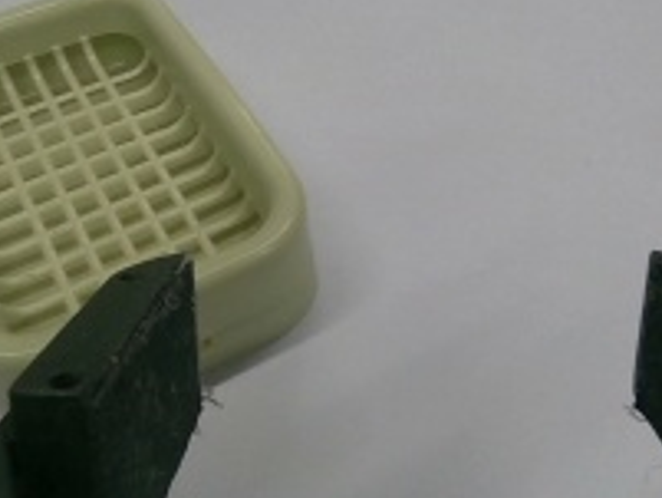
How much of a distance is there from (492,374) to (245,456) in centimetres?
6.3

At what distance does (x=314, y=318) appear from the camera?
0.614 feet

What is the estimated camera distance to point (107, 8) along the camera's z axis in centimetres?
22.2

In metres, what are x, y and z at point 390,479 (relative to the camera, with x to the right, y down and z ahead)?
(0.013, 0.052, 0.161)

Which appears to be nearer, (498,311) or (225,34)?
(498,311)

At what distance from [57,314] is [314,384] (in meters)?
0.064

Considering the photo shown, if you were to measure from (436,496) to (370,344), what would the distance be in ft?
0.135

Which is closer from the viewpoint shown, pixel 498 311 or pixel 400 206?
pixel 498 311

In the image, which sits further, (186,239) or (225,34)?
(225,34)

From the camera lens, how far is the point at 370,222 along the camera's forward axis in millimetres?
207

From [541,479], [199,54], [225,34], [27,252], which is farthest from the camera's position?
[225,34]

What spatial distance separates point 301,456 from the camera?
16.4 centimetres

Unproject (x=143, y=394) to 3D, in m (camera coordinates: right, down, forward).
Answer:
(-0.021, 0.016, 0.080)

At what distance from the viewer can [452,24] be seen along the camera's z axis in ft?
0.864

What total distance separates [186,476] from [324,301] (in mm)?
56

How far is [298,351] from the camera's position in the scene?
18.1cm

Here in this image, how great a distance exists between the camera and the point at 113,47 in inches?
9.02

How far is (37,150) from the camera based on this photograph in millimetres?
201

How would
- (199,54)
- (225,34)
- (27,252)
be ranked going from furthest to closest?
1. (225,34)
2. (199,54)
3. (27,252)

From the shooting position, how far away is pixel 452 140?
22.7 centimetres

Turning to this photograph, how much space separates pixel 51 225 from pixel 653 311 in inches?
5.99

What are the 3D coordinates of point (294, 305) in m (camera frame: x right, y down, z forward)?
(-0.009, 0.014, 0.179)

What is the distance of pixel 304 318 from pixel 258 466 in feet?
0.134
